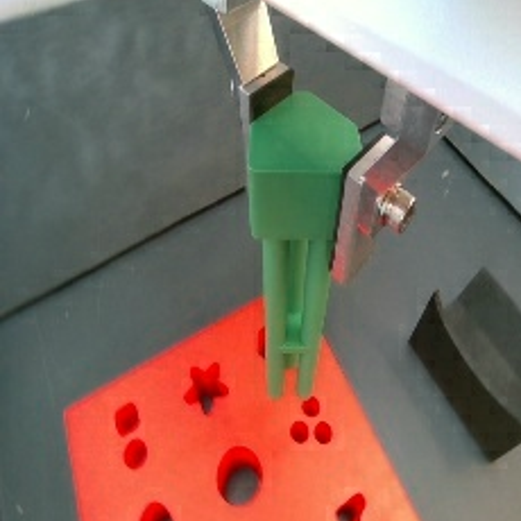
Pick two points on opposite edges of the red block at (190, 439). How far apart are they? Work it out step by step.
Physical size ≈ 25.5 cm
Opposite edges: (69, 439), (374, 439)
Size in pixels = 374 - 69 = 305 px
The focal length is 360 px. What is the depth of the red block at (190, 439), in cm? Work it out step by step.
Distance = focal length * physical size / size in pixels = 360 * 25.5 / 305 = 30.1 cm
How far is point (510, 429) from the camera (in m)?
0.30
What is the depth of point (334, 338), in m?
0.40
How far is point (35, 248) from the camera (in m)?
0.39
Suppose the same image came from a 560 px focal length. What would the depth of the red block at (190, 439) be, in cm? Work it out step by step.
Distance = focal length * physical size / size in pixels = 560 * 25.5 / 305 = 46.8 cm
